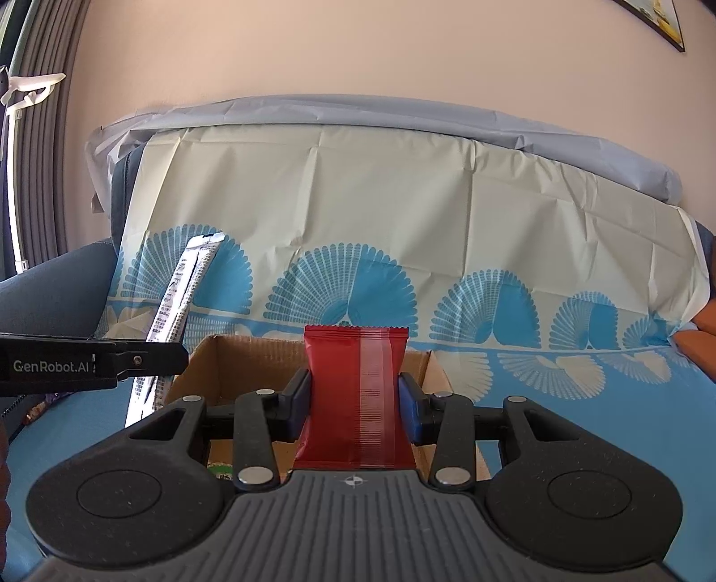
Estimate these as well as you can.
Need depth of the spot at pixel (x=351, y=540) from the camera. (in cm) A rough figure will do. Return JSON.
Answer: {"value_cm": 4}
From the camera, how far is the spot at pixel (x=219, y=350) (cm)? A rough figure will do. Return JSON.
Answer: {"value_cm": 39}
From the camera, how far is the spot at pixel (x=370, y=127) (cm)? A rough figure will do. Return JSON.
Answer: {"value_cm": 62}
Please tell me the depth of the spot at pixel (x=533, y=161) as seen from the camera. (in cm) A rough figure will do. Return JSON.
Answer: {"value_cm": 64}
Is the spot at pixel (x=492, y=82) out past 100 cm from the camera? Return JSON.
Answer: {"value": false}
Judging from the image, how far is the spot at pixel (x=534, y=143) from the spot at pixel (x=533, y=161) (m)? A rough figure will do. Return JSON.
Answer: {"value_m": 0.05}
